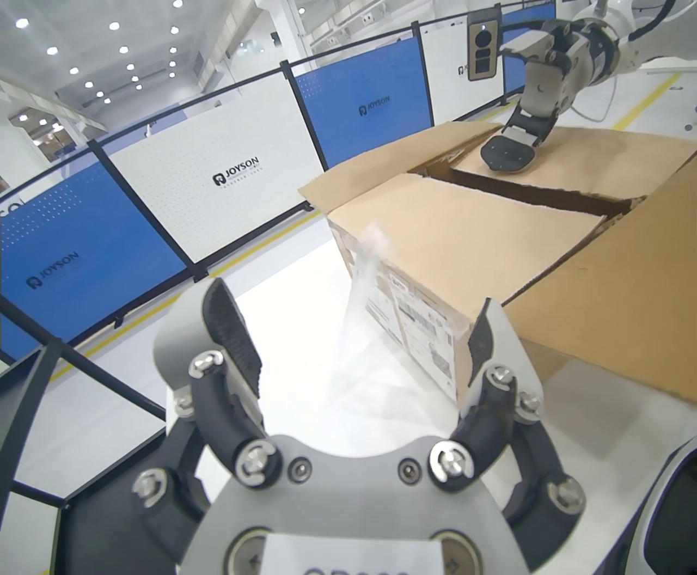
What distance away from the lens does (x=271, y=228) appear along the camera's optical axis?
2.51m

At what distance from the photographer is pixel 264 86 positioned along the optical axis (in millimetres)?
1986

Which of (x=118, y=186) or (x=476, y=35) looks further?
(x=118, y=186)

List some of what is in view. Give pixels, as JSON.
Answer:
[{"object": "printed label", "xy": [414, 327]}]

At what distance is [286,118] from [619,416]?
2623mm

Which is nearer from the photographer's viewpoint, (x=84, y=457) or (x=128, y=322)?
(x=84, y=457)

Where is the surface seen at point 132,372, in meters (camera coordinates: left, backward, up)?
(1.364, -1.517, -0.514)

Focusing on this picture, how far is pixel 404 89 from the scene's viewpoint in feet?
8.58

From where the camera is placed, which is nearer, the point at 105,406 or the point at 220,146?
the point at 105,406

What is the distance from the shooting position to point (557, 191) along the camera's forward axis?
24.3 centimetres

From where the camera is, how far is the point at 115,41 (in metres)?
3.82

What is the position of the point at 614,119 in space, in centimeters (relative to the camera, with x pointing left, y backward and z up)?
(-235.6, -211.5, 153.7)

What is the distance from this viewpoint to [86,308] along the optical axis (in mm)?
1923

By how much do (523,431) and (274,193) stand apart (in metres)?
2.58

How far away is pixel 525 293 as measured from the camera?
15.3 cm

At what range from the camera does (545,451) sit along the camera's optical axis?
0.07 metres

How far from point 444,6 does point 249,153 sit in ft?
16.96

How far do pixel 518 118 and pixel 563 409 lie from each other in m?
0.31
